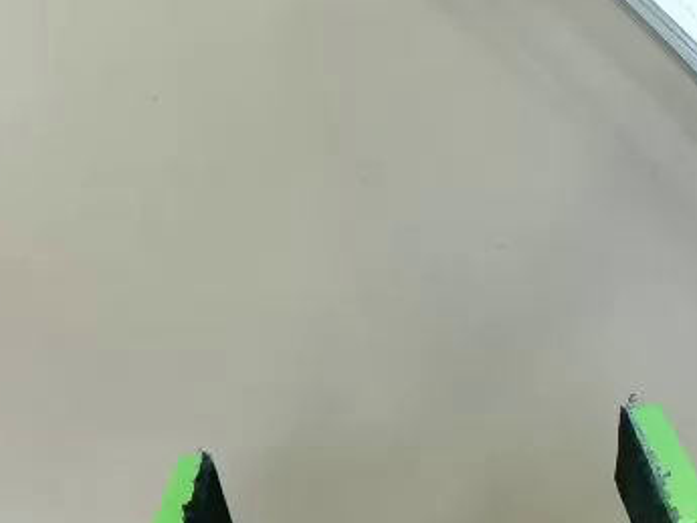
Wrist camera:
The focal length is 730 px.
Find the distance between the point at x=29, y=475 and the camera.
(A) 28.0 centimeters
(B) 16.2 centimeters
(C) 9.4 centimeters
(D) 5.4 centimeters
A
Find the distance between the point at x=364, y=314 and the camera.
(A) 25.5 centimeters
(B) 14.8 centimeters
A
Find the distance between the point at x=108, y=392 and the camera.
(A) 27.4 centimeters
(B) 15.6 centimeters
A
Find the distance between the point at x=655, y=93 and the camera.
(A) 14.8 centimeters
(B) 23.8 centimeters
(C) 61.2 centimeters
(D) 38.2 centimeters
B
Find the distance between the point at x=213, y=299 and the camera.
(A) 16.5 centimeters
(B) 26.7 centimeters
B
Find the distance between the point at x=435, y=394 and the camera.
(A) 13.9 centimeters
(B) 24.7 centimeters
B
